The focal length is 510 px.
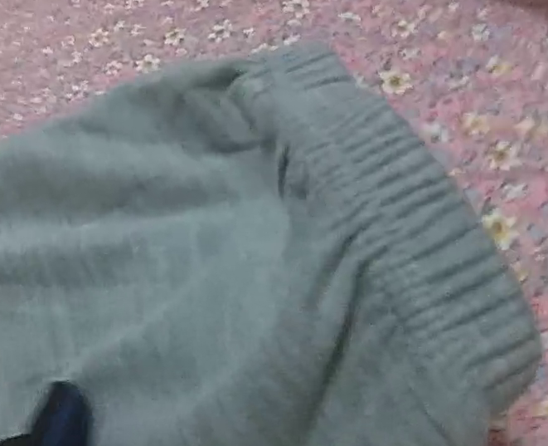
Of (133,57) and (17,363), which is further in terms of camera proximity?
(133,57)

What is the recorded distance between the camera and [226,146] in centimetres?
13.7

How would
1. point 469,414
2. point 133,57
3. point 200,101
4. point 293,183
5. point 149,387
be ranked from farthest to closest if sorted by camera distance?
point 133,57
point 200,101
point 293,183
point 149,387
point 469,414

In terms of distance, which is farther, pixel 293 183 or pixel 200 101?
pixel 200 101

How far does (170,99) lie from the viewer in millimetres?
145

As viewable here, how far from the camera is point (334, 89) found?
13.2cm

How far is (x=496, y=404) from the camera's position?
0.272 ft

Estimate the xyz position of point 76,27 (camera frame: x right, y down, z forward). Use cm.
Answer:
(-10.4, -11.0, 25.0)

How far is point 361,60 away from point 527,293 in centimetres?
10.0

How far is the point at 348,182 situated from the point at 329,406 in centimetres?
4.9

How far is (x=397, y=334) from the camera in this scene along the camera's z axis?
0.093 m

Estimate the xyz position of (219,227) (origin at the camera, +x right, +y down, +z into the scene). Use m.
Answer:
(-0.013, 0.001, 0.123)

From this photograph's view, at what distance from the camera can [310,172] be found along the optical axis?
0.119 m

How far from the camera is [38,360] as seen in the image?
0.114 metres

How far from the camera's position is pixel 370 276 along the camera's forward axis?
0.330 feet

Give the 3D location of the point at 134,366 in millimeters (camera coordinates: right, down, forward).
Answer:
(-30, 31, 105)

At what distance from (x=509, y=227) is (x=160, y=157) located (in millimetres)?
97

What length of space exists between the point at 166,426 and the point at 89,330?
0.114 feet

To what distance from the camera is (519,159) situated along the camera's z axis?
0.137 meters

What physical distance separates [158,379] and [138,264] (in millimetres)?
32

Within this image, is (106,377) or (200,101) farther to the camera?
(200,101)

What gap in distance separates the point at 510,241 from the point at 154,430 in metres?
0.098

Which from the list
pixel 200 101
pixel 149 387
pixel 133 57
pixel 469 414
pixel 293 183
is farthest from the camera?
pixel 133 57
